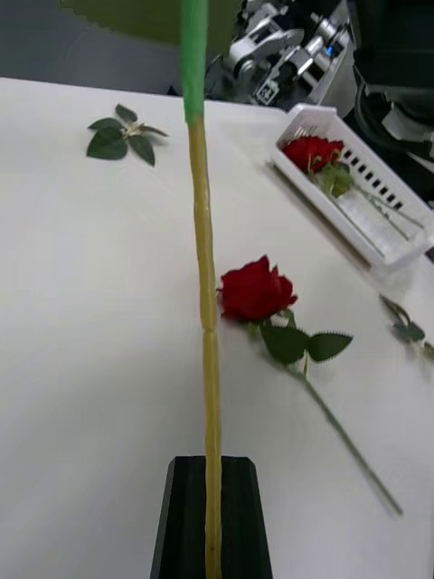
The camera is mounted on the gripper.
less depth (the spot at (x=109, y=408) vs the spot at (x=97, y=58))	the spot at (x=109, y=408)
closest to lens, the spot at (x=179, y=379) or the spot at (x=345, y=308)	the spot at (x=179, y=379)
distance between the spot at (x=401, y=359) and the spot at (x=109, y=408)	0.481 m
closer one (the spot at (x=46, y=296), the spot at (x=401, y=359))	the spot at (x=46, y=296)
the spot at (x=183, y=306) distance to camera	0.372 m
real distance the spot at (x=46, y=296) to the spot at (x=345, y=308)	0.440 m
